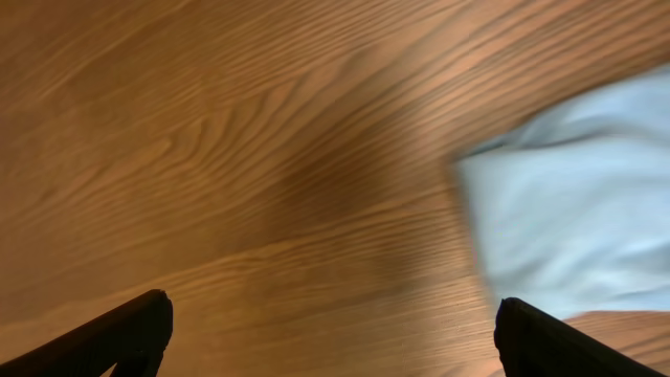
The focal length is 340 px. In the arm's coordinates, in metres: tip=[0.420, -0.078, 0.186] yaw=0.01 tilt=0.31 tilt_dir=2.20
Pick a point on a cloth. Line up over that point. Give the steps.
Cloth: pixel (566, 179)
Spot straight below the gripper: (377, 184)
Error right in the image: about 0.140 m
Error up in the image: about 0.011 m
Image right, in the arm's axes = (cos(yaw), sin(yaw)) = (cos(0.01), sin(0.01)) = (1.000, 0.010)
Image up, in the arm's axes = (-sin(yaw), cos(yaw)) = (-0.010, 1.000)
Move = error right * image right + error up * image up = 0.140 * (1.000, 0.010) + 0.011 * (-0.010, 1.000) = (0.140, 0.012) m
New position = tip + move = (0.420, -0.078) + (0.140, 0.012) = (0.560, -0.066) m
Length of the move = sqrt(0.140^2 + 0.012^2) = 0.141 m
Lined up before moving (within 0.02 m)? 0.141 >= 0.02, so no
